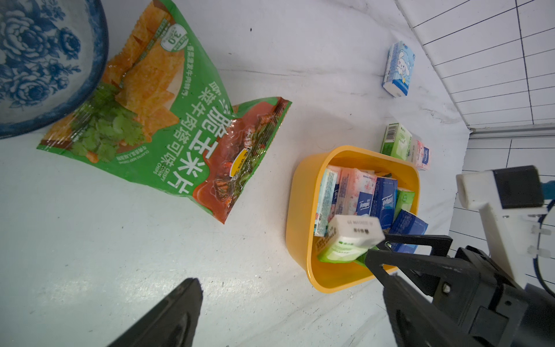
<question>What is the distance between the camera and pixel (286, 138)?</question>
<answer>About 25.2 cm</answer>
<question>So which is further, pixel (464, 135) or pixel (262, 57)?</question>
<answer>Pixel (464, 135)</answer>
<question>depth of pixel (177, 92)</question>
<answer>About 13.7 cm</answer>
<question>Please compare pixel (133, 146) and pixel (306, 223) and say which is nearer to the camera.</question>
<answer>Pixel (133, 146)</answer>
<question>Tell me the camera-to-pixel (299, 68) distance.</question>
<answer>About 25.3 cm</answer>
